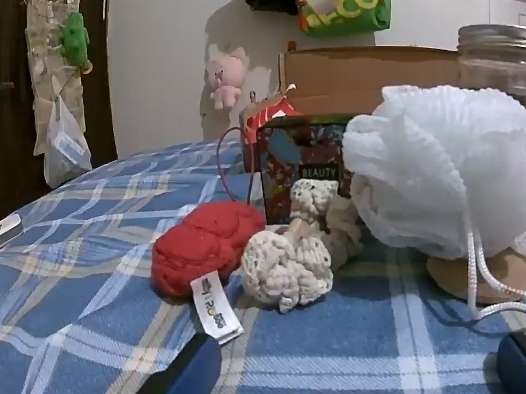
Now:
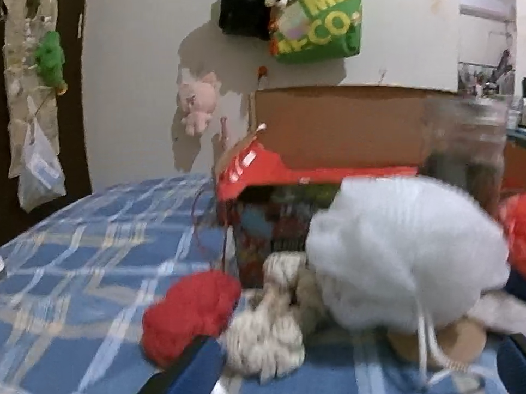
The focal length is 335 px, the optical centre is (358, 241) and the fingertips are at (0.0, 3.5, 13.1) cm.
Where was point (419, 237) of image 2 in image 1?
[469, 135]
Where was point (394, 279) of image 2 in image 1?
[442, 182]
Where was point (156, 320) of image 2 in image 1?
[166, 246]
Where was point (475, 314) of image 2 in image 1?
[523, 248]
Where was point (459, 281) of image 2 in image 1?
[512, 193]
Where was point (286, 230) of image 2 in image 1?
[317, 155]
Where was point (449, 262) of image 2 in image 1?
[502, 167]
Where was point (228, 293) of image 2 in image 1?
[251, 221]
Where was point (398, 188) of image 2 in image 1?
[442, 93]
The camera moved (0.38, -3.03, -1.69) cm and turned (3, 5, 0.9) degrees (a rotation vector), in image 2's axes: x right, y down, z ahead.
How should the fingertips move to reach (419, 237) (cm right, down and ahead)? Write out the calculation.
Match in image 1: (469, 135)
Lens distortion: noticeable, but triangulation still works here
Corrected for the turn = (469, 135) rotated by (-3, -5, -0.9) degrees = (435, 155)
Parallax in y = 155 - 237 = -82 px
Pixels from centre = 155 - 241 = -86 px
Depth = (focal length * move down - pixels from centre * move ahead) / parallax = (335 * (-3.03) - (-86) * (-1.69)) / (-82) = (-1015.05 - 145.34) / (-82) = -1160.39 / (-82) = 14.2 cm
Right of the camera = (x - centre x) * depth / focal length = (419 - 358) * 14.2 / 335 = 2.6 cm
Down from the camera = (y - centre y) * depth / focal length = (237 - 241) * 14.2 / 335 = -0.2 cm
Offset = (right, down, depth) - fingertips = (2.6, -0.2, 14.2) - (0.0, 3.5, 13.1) = (2.6, -3.7, 1.1) cm
Is that point where the fingertips would close? no
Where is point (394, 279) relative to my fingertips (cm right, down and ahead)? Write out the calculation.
Match in image 1: (442, 182)
Lens distortion: small
Corrected for the turn = (442, 182) rotated by (-3, -5, -0.9) degrees = (410, 200)
Parallax in y = 200 - 279 = -79 px
Pixels from centre = 200 - 241 = -41 px
Depth = (focal length * move down - pixels from centre * move ahead) / parallax = (335 * (-3.03) - (-41) * (-1.69)) / (-79) = (-1015.05 - 69.29) / (-79) = -1084.34 / (-79) = 13.7 cm
Right of the camera = (x - centre x) * depth / focal length = (394 - 358) * 13.7 / 335 = 1.5 cm
Down from the camera = (y - centre y) * depth / focal length = (279 - 241) * 13.7 / 335 = 1.6 cm
Offset = (right, down, depth) - fingertips = (1.5, 1.6, 13.7) - (0.0, 3.5, 13.1) = (1.5, -1.9, 0.6) cm
Is that point where the fingertips would close? maybe
